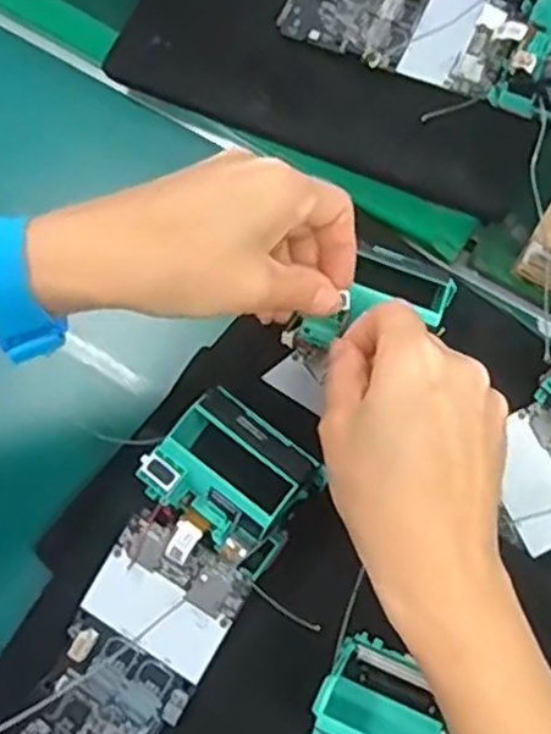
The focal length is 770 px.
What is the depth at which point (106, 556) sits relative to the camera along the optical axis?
15.13 inches

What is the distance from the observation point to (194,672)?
0.367 meters

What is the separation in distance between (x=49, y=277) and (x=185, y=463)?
109 mm

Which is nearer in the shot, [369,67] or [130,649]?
[130,649]

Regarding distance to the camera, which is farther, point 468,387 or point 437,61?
point 437,61

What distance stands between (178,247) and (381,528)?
0.428ft

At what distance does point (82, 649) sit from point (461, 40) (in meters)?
0.379

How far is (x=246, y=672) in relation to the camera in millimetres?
387

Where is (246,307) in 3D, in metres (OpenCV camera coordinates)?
(-0.011, -0.025, 0.317)

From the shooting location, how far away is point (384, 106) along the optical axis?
0.432m

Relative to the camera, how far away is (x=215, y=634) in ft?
1.204

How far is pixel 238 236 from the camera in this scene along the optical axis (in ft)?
1.015

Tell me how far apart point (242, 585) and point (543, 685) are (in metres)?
0.147

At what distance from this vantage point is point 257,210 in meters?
0.309

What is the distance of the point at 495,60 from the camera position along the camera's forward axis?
1.389 feet

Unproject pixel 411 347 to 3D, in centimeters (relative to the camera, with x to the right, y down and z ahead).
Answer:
(5.2, -0.8, 29.4)

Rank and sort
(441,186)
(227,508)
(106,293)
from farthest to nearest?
(441,186) > (227,508) > (106,293)

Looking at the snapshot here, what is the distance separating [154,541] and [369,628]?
10.9cm

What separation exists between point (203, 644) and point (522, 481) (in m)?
0.172

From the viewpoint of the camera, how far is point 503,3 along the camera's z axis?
1.431ft

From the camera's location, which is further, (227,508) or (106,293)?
(227,508)

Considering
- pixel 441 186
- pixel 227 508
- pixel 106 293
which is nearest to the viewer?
pixel 106 293

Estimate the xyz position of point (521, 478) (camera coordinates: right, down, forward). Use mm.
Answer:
(124, 56, 382)
